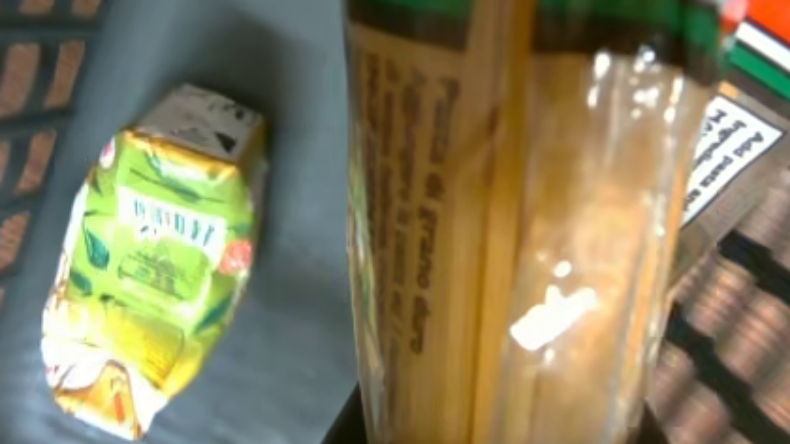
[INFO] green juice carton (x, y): 157,258
